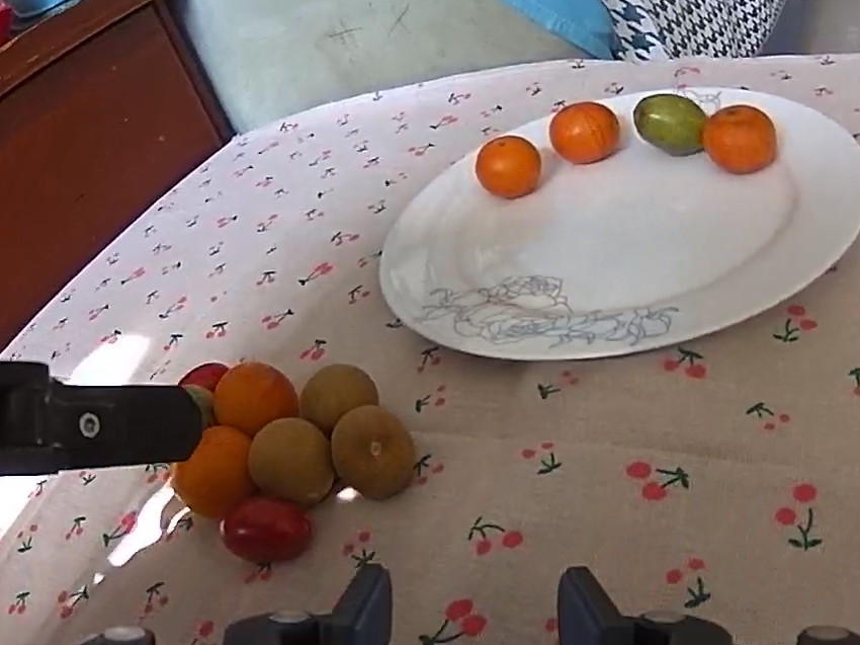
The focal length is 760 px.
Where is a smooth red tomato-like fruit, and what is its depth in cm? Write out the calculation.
Pixel: (266, 528)
Endpoints: (266, 496), (266, 562)
Span in pixels = 562 - 496 = 66 px
Physical span ≈ 2.1 cm
Distance = focal length * physical span / span in pixels = 760 * 2.1 / 66 = 24.2 cm
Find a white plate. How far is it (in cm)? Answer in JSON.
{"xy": [642, 248], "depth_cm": 27.9}
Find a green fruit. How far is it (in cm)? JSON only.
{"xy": [671, 121], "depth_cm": 30.8}
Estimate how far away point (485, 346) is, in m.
0.25
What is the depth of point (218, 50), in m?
0.54
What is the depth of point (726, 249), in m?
0.26
